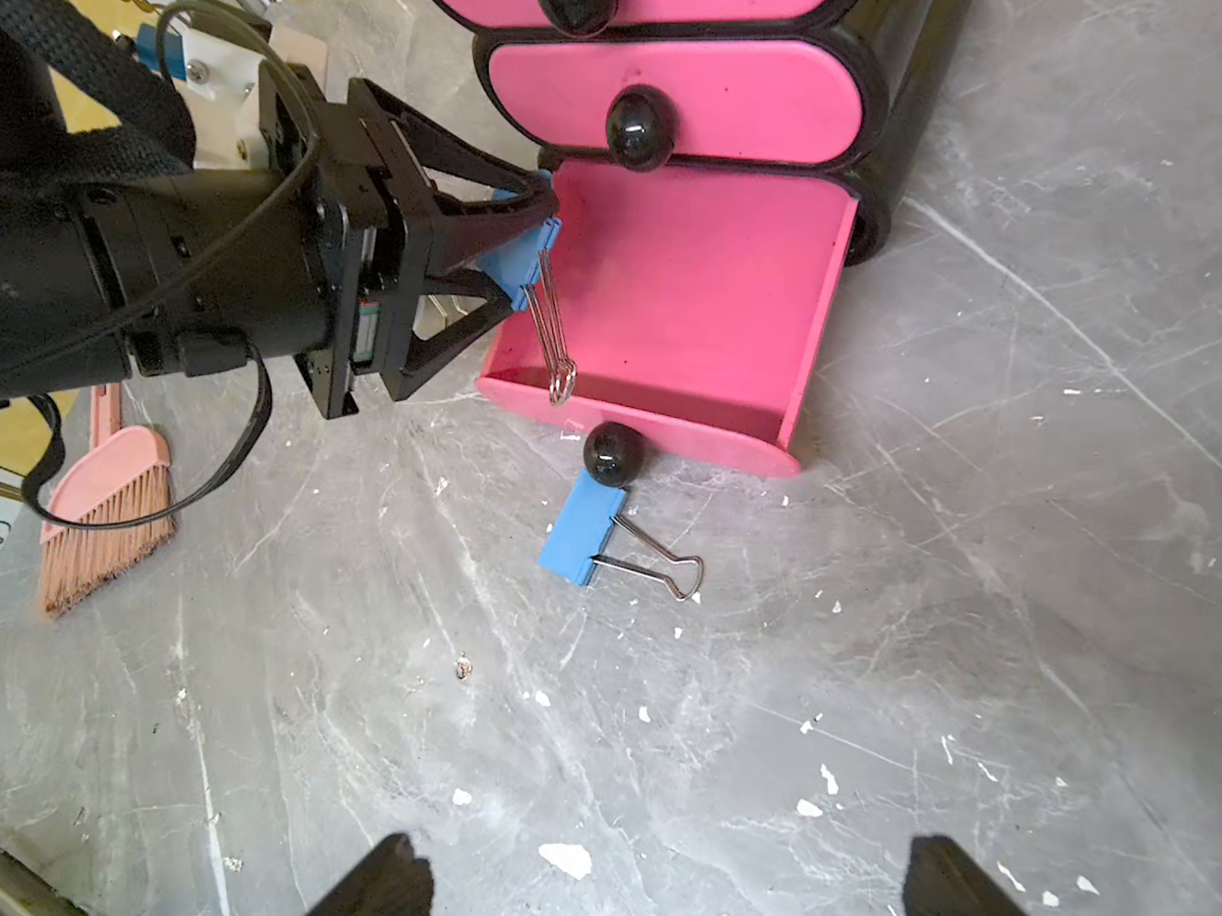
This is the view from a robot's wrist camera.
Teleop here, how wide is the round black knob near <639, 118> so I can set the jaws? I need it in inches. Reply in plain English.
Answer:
The span of the round black knob near <639, 118> from edge to edge is 1.2 inches.
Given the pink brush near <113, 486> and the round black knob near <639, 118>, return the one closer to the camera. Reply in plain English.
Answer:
Comparing the pink brush near <113, 486> with the round black knob near <639, 118>, the nearer to the camera is the round black knob.
